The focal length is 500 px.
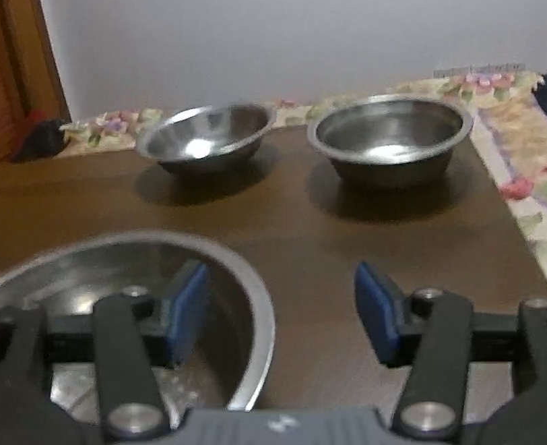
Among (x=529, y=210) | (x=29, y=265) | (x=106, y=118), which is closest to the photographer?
(x=29, y=265)

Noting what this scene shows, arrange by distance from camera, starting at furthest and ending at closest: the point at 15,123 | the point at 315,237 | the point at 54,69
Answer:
1. the point at 54,69
2. the point at 15,123
3. the point at 315,237

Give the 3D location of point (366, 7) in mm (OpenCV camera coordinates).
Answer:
(381, -872, 1881)

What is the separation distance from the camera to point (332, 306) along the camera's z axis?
0.874ft

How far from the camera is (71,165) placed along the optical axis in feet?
1.739

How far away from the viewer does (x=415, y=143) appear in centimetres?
40.2

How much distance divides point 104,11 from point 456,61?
1.601 meters

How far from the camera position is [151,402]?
6.5cm

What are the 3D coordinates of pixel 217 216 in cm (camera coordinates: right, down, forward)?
(-4.2, -0.4, 37.5)

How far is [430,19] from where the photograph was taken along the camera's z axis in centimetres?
185.9

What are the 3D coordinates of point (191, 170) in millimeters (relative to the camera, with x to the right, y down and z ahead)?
(-69, -43, 414)

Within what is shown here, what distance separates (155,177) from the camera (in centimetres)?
45.7

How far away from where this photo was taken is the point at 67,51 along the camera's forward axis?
7.205 ft

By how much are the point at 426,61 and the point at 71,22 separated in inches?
65.41

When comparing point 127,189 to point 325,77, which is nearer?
point 127,189

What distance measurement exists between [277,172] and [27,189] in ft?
0.905

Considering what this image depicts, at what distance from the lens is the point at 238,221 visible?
0.362 meters

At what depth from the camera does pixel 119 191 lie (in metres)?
0.444

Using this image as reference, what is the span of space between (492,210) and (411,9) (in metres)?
1.810

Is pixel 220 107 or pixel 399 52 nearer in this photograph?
pixel 220 107

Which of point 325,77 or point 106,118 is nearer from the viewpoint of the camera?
point 106,118

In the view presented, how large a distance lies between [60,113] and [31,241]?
209.0 cm

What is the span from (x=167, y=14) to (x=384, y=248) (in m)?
2.032
